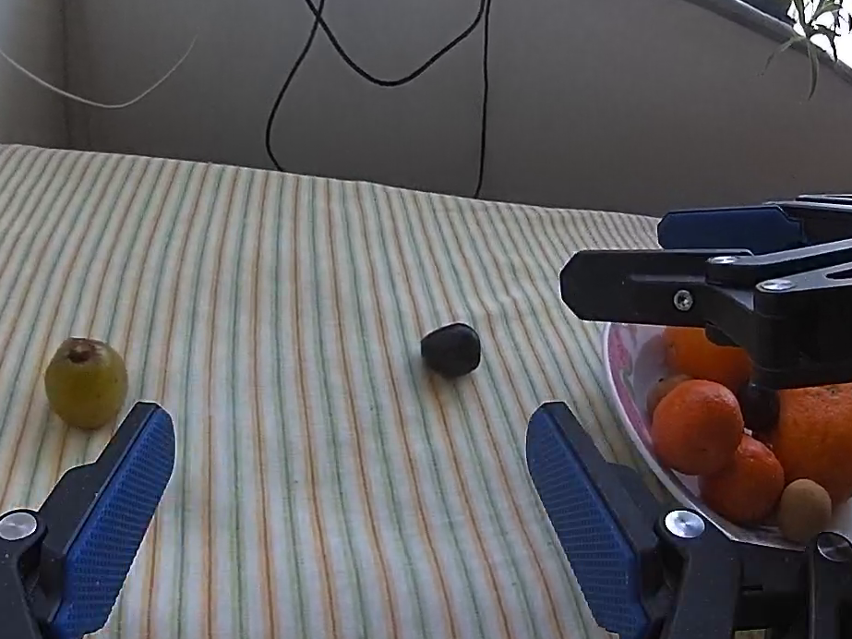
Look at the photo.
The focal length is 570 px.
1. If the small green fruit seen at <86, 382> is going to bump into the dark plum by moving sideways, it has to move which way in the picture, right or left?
right
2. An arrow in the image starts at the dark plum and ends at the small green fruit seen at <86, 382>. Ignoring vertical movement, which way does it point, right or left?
left
